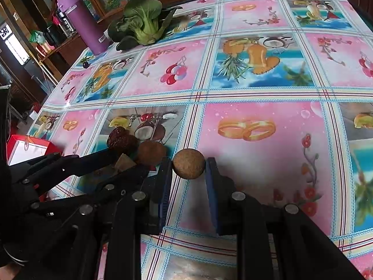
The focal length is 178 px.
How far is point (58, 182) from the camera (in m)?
0.13
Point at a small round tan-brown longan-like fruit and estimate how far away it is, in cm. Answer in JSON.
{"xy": [189, 163], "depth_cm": 11.6}
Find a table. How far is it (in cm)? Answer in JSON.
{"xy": [262, 82], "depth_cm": 18.7}
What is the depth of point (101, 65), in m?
0.38
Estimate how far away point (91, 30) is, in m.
0.41
